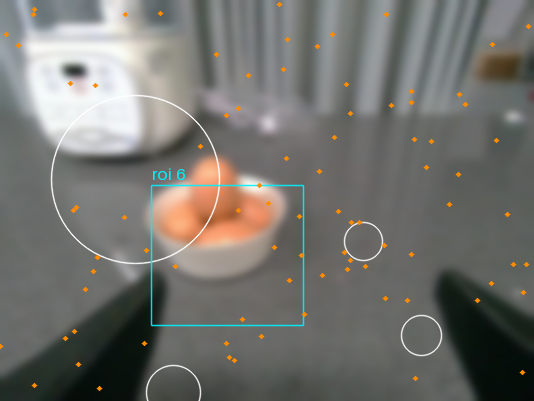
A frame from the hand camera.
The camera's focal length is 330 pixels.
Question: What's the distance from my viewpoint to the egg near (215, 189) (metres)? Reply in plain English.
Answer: The range from the camera to the egg near (215, 189) is 0.262 m.

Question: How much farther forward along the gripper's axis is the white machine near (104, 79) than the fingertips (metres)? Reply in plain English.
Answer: The forward offset of the white machine near (104, 79) from the gripper's fingertips along the approach axis is 0.349 m.

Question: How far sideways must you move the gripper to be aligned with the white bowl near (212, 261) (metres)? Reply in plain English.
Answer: The left/right gap between the gripper fingers and the white bowl near (212, 261) measures 0.049 m left.

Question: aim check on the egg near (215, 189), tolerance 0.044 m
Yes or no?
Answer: no

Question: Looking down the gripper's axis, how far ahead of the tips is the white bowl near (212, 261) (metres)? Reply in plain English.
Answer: Looking down the gripper's axis, the fingertips are behind the white bowl near (212, 261) by 0.117 m.

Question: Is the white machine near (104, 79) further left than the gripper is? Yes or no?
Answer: yes

